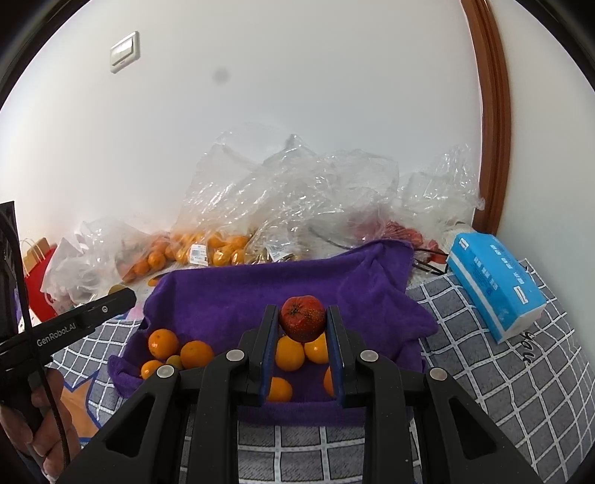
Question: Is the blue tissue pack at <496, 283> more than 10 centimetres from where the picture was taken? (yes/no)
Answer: yes

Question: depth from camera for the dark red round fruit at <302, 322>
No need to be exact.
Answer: approx. 10 centimetres

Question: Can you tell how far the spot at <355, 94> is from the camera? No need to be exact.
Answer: approx. 35 centimetres

